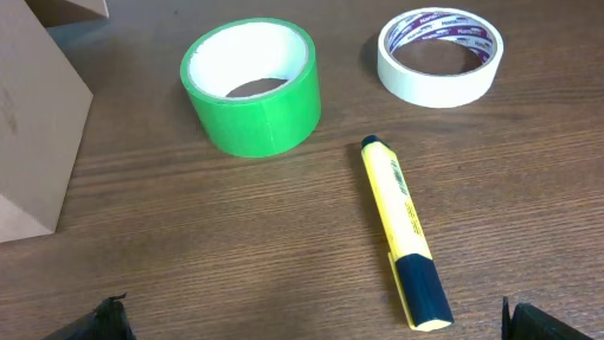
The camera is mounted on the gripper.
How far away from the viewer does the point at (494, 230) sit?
0.215 m from the camera.

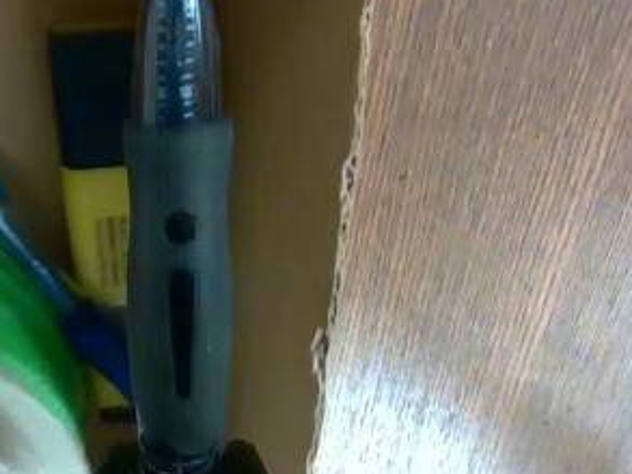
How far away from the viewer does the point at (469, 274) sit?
0.232 m from the camera.

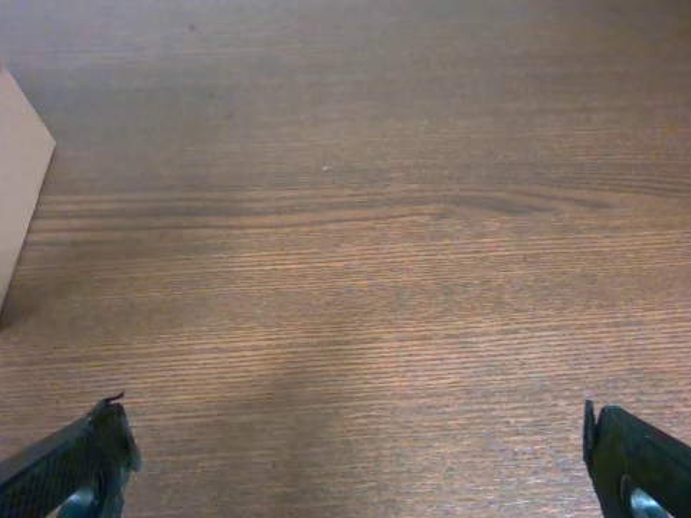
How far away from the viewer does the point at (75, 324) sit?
0.226 m from the camera.

